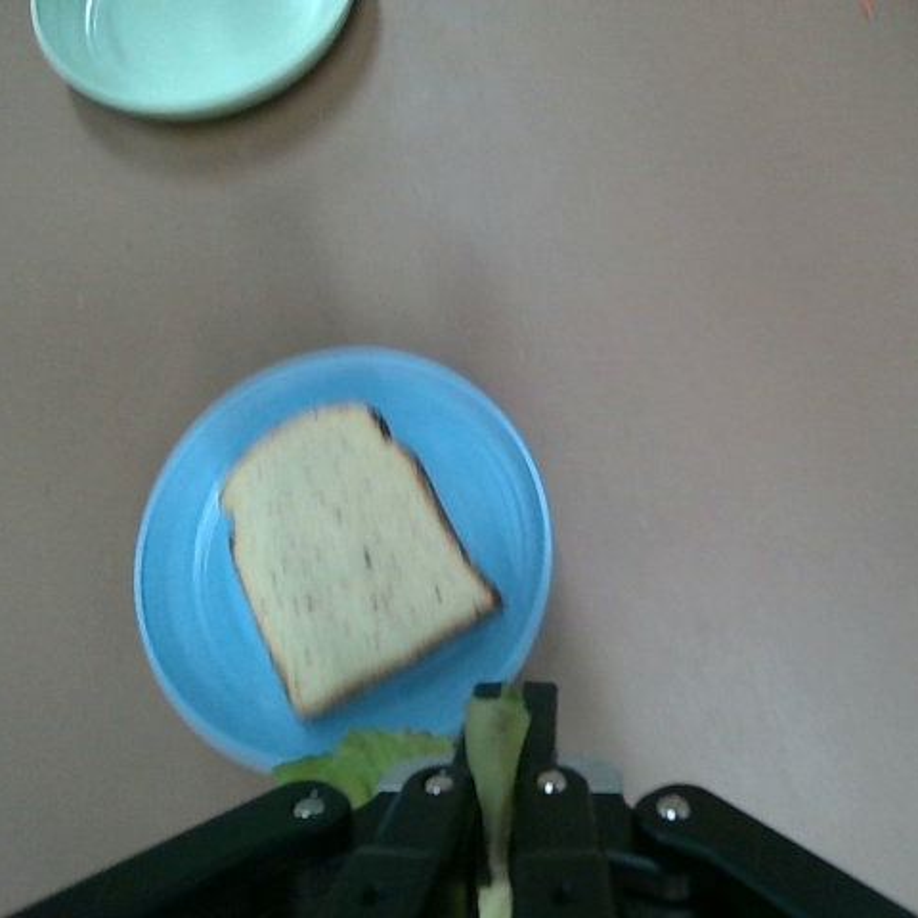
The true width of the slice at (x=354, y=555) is 10.0 cm.
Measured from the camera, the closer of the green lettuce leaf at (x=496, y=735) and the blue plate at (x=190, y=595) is the green lettuce leaf.
